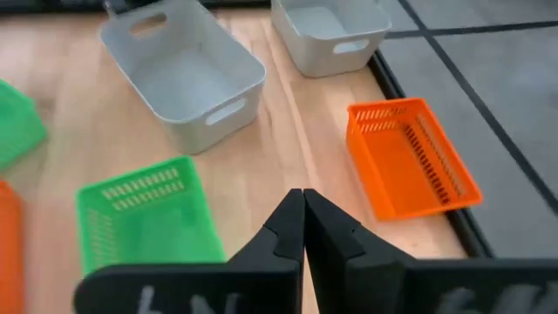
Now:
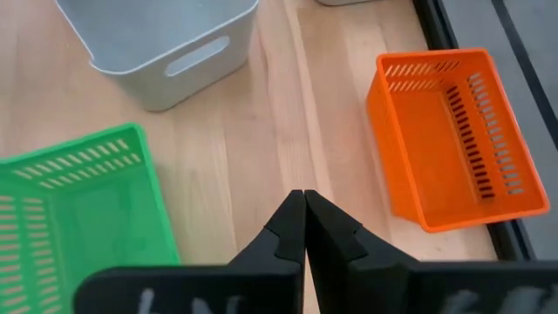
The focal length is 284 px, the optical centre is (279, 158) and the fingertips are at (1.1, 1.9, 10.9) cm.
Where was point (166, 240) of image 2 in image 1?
[209, 249]
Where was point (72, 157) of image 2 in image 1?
[141, 181]
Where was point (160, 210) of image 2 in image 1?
[203, 225]
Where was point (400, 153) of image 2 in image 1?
[372, 168]
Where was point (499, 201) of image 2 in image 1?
[452, 201]
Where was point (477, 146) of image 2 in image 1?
[431, 165]
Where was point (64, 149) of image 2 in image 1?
[137, 174]
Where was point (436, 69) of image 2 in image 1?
[391, 113]
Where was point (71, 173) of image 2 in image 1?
[135, 196]
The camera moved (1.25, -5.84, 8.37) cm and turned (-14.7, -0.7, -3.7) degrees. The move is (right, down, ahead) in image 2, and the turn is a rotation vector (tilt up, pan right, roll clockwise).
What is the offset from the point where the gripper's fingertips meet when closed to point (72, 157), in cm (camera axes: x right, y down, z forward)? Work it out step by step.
In image 1: (141, 181)
Lens distortion: small
With the camera's turn undone = (141, 181) rotated by (14.7, 0.7, 3.7) degrees = (144, 99)
Shift in x = 144 − 72 = 72 px
Pixels from centre = 144 − 279 = -135 px
Depth = (focal length × move right − pixels from centre × move ahead) / shift = (284 × 1.25 − (-135) × 8.37) / 72 = (355 − (-1129.95)) / 72 = 1484.95 / 72 = 20.6 cm
Right of the camera ≈ -15.2 cm
Down from the camera ≈ 0.0 cm
From the fingertips = (right, down, depth) − fingertips = (-15.2, 0.0, 20.6) − (1.1, 1.9, 10.9) = (-16.3, -1.9, 9.7) cm
Would the fingertips close on that exact spot? no
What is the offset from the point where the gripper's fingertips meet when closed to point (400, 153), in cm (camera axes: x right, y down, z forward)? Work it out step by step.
In image 1: (372, 168)
Lens distortion: small
With the camera's turn undone = (372, 168) rotated by (14.7, 0.7, 3.7) degrees = (379, 100)
Shift in y = 100 − 153 = -53 px
Pixels from centre = 100 − 158 = -58 px
Depth = (focal length × move down − pixels from centre × move ahead) / shift = (284 × (-5.84) − (-58) × 8.37) / (-53) = (-1658.56 − (-485.46)) / (-53) = -1173.1 / (-53) = 22.1 cm
Right of the camera = (x − centre x) × depth / focal length = (400 − 279) × 22.1 / 284 = 9.4 cm
Down from the camera = (y − centre y) × depth / focal length = (153 − 158) × 22.1 / 284 = -0.4 cm
From the fingertips = (right, down, depth) − fingertips = (9.4, -0.4, 22.1) − (1.1, 1.9, 10.9) = (8.3, -2.3, 11.2) cm
Would the fingertips close on that exact spot? no
